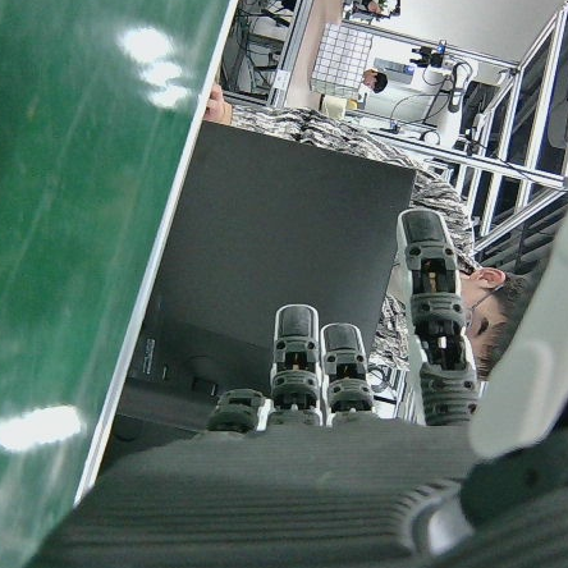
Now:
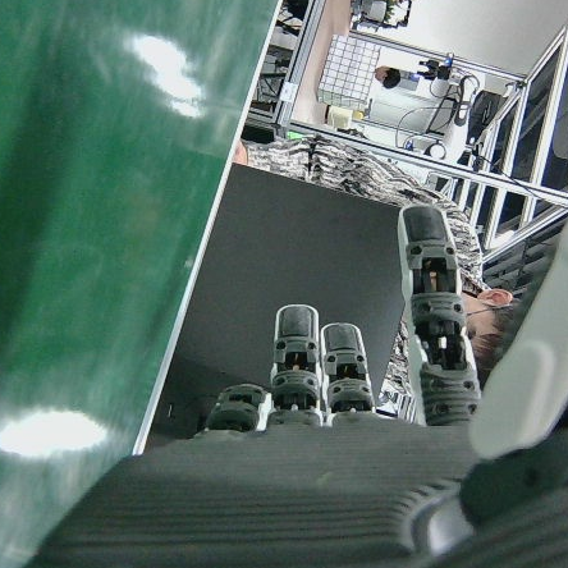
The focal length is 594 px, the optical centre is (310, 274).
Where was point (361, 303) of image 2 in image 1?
[349, 264]
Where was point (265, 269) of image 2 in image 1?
[253, 233]
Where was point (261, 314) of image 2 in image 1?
[250, 277]
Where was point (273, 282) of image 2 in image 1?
[261, 245]
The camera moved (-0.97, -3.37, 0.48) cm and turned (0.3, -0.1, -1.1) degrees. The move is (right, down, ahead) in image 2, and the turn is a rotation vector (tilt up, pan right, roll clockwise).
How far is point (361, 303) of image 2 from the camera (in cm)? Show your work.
Match in image 1: (349, 264)
Lens distortion: small
With the camera's turn undone = (349, 264) rotated by (-0.3, 0.1, 1.1) degrees = (350, 268)
Shift in y = 268 − 303 = -35 px
Pixels from centre = 268 − 274 = -6 px
Depth = (focal length × move down − pixels from centre × move ahead) ÷ shift = (594 × (-3.37) − (-6) × 0.48) ÷ (-35) = (-2001.78 − (-2.88)) ÷ (-35) = -1998.9 ÷ (-35) = 57.1 cm
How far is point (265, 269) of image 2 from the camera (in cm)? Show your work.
Match in image 1: (253, 233)
Lens distortion: small
With the camera's turn undone = (253, 233) rotated by (-0.3, 0.1, 1.1) degrees = (255, 235)
Shift in y = 235 − 269 = -34 px
Pixels from centre = 235 − 274 = -39 px
Depth = (focal length × move down − pixels from centre × move ahead) ÷ shift = (594 × (-3.37) − (-39) × 0.48) ÷ (-34) = (-2001.78 − (-18.72)) ÷ (-34) = -1983.06 ÷ (-34) = 58.3 cm
